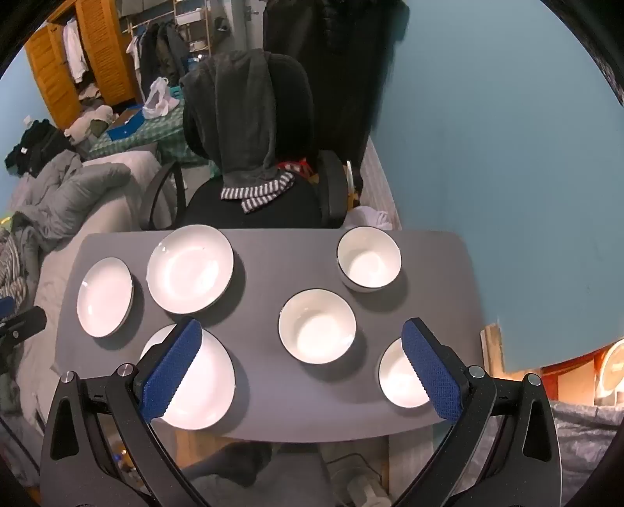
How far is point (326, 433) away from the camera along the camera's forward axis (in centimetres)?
28.9

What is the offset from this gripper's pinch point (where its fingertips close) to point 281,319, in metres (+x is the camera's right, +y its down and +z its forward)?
(-0.029, 0.056, 0.197)

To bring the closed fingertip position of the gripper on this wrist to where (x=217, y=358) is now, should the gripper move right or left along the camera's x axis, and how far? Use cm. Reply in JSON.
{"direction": "left", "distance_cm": 12.8}

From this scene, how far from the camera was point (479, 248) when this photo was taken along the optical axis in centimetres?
40.6

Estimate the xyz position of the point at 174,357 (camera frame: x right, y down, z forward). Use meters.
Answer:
(-0.051, 0.042, 0.080)

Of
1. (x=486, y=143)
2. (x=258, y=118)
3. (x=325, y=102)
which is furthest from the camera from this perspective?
(x=325, y=102)

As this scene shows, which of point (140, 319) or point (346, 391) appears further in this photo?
point (140, 319)

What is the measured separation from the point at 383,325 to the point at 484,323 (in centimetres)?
23.6

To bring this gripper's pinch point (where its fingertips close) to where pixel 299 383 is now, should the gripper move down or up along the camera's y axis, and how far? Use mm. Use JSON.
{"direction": "down", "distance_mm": 164}

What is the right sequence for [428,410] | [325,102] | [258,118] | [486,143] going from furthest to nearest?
[325,102] > [258,118] > [486,143] > [428,410]

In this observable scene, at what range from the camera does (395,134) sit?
774 millimetres

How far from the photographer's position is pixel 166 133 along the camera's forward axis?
1.258 m

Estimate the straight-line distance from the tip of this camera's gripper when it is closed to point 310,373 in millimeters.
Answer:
258

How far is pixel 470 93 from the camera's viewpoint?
0.339 meters

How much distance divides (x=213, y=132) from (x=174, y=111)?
3.639ft

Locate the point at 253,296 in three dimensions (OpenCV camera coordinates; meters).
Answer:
(-0.081, 0.073, 0.397)

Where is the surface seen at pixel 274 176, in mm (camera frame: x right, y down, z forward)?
(-91, -261, 787)

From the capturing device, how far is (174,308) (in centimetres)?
34.9

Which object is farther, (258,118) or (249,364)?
(258,118)

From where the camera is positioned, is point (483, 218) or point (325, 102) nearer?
point (483, 218)

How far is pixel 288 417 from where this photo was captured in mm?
302

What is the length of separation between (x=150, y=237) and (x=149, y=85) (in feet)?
6.512

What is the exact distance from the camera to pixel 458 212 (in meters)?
0.478

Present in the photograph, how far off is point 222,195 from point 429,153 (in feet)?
2.217

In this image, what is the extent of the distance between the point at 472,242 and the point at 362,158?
0.924m

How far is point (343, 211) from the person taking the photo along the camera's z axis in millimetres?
566

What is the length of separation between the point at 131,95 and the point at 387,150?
2255 mm
